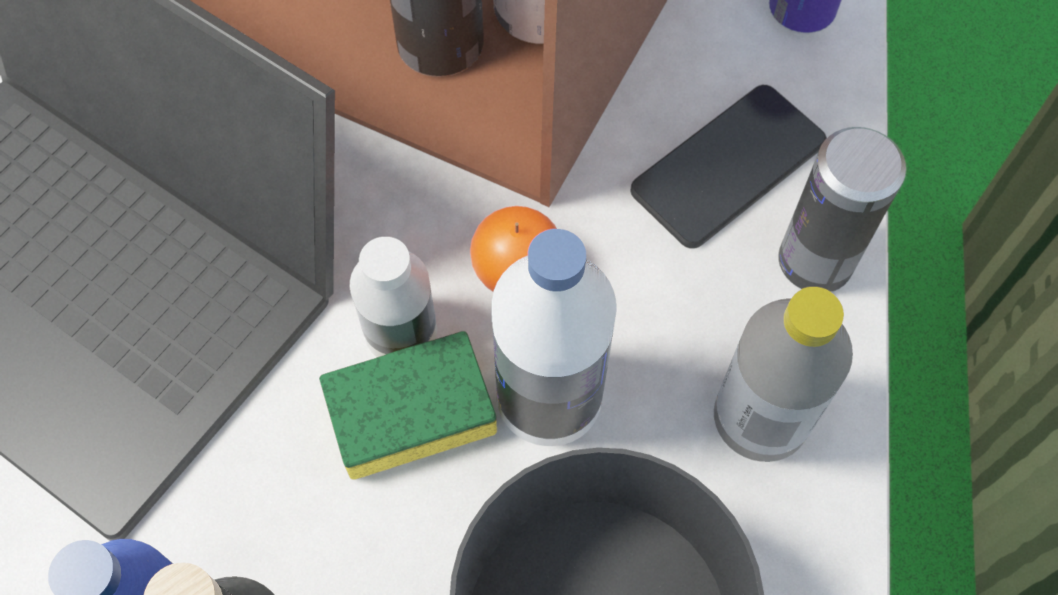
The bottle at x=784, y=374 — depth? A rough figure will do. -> 26 inches
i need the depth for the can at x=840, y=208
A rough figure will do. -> 29 inches
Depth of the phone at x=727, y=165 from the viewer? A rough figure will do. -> 34 inches
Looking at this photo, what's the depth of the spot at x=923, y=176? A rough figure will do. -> 70 inches
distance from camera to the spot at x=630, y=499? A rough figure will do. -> 29 inches
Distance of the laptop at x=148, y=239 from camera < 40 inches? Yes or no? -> Yes
